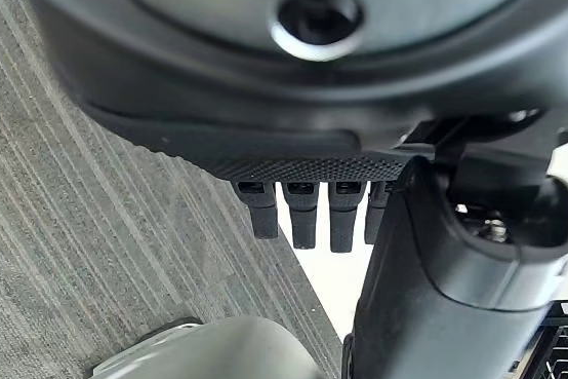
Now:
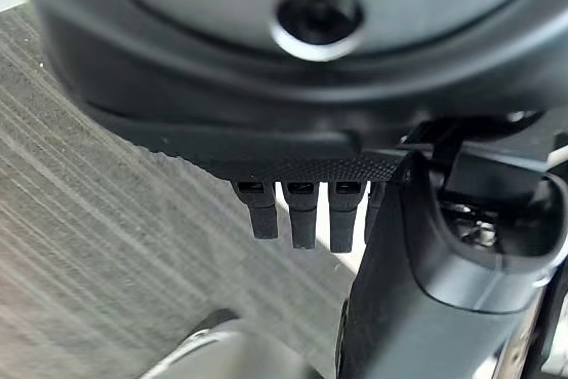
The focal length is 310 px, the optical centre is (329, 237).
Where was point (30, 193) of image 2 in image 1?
[49, 144]
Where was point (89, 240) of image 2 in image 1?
[89, 208]
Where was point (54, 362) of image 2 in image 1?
[3, 318]
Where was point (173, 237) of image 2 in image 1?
[171, 232]
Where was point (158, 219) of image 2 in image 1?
[163, 210]
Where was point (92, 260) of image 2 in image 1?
[84, 228]
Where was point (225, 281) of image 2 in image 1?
[204, 291]
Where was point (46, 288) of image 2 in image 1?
[26, 241]
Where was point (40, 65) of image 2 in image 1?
hidden
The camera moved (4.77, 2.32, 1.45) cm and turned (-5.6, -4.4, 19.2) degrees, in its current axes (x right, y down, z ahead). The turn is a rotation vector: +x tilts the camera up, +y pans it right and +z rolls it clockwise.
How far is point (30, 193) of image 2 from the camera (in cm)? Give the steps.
In image 1: (49, 144)
Lens distortion: small
Corrected for the turn = (49, 144) rotated by (5.6, 4.4, -19.2) degrees = (66, 208)
Shift in x = 66 - 30 = 36 px
Pixels from centre = 66 - 329 = -263 px
Depth = (focal length * move right - pixels from centre * move ahead) / shift = (310 * 4.77 - (-263) * 1.45) / 36 = (1478.7 - (-381.35)) / 36 = 1860.05 / 36 = 51.7 cm
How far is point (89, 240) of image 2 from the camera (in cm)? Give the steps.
In image 1: (89, 208)
Lens distortion: small
Corrected for the turn = (89, 208) rotated by (5.6, 4.4, -19.2) degrees = (123, 253)
Shift in x = 123 - 89 = 34 px
Pixels from centre = 123 - 329 = -206 px
Depth = (focal length * move right - pixels from centre * move ahead) / shift = (310 * 4.77 - (-206) * 1.45) / 34 = (1478.7 - (-298.7)) / 34 = 1777.4 / 34 = 52.3 cm
